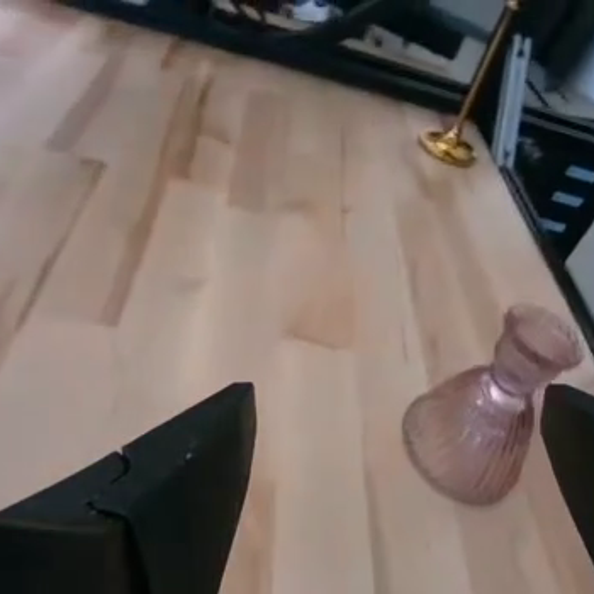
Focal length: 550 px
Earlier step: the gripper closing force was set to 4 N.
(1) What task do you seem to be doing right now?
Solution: I seem to be reaching toward a small pink ribbed glass object on a wooden table, perhaps to pick it up.
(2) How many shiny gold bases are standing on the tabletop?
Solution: One.
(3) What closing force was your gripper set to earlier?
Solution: My gripper's closing force was set to 4 N.
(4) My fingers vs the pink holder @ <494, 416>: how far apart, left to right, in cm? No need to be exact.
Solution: Right by 6 cm.
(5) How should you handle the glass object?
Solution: Gently, gripping its narrow neck.
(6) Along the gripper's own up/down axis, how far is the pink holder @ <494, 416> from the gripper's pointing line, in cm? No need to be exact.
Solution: Down by 8 cm.
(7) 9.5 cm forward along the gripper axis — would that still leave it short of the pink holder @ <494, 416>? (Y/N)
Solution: Y.
